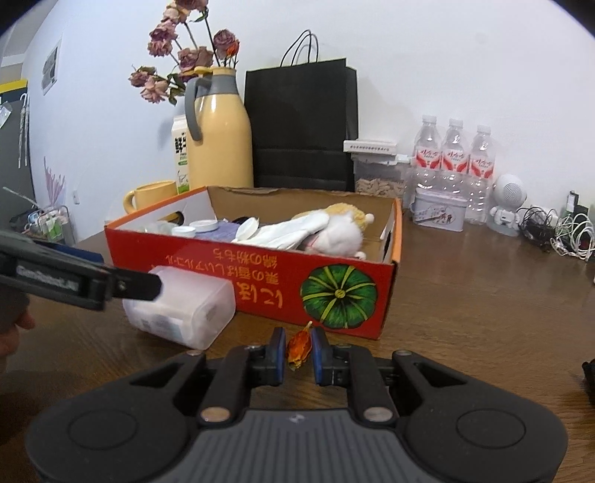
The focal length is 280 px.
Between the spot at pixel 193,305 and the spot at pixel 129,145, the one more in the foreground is the spot at pixel 193,305.
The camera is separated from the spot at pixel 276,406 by 0.16 m.
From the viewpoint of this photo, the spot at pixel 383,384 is 0.07 m away.
